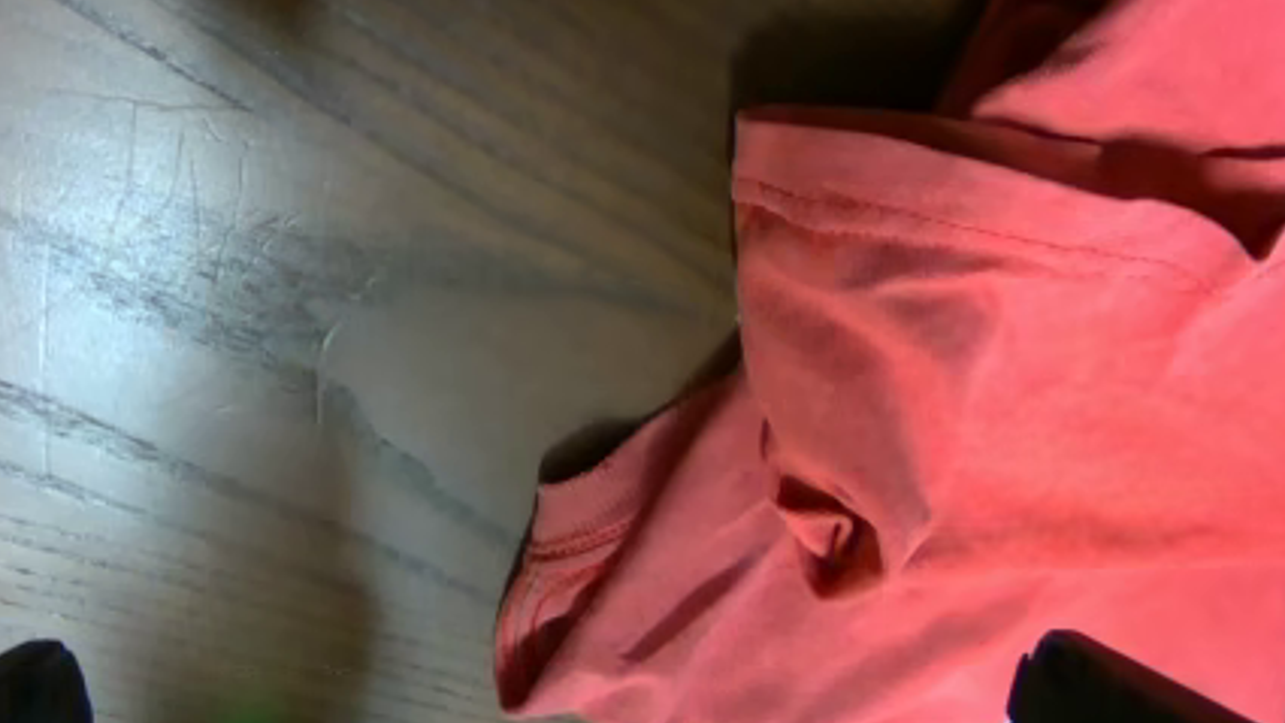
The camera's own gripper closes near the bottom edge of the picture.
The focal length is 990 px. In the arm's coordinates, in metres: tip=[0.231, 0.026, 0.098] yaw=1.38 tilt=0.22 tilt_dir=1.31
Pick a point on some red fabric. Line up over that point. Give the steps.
Red fabric: pixel (1111, 412)
Where the gripper would land: (421, 258)
Error right in the image ≈ 0.151 m
Error up in the image ≈ -0.039 m
Image right, in the arm's axes = (cos(yaw), sin(yaw)) = (cos(1.38), sin(1.38)) = (0.190, 0.982)
Image up, in the arm's axes = (-sin(yaw), cos(yaw)) = (-0.982, 0.190)
Move = error right · image right + error up · image up = 0.151 · (0.190, 0.982) + (-0.039) · (-0.982, 0.190) = (0.067, 0.141) m
New position = tip + move = (0.231, 0.026) + (0.067, 0.141) = (0.298, 0.167) m
Distance to move = √(0.067² + 0.141²) = 0.156 m
Lined up already (within 0.02 m)? 0.156 ≥ 0.02, so no
